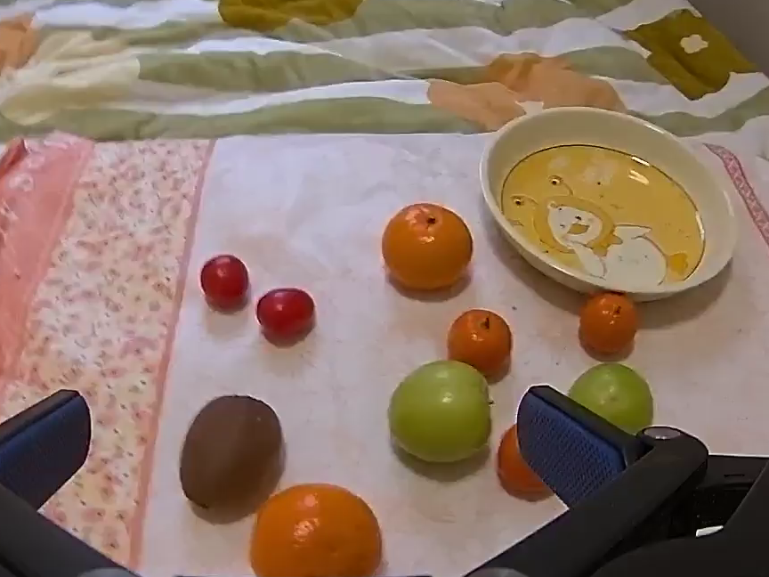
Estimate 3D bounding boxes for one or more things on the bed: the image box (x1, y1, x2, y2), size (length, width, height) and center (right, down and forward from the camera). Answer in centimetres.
- green apple: [389, 361, 491, 463]; [5.1, 4.2, 4.5]; [2.9, 7.0, 34.4] cm
- red cherry tomato: [256, 288, 315, 343]; [3.0, 2.3, 2.1]; [-5.9, 1.8, 40.0] cm
- orange fruit: [382, 203, 473, 291]; [5.3, 4.0, 4.1]; [2.6, -2.1, 42.2] cm
- red cherry tomato: [199, 255, 249, 310]; [2.8, 2.5, 2.2]; [-10.2, -0.1, 41.4] cm

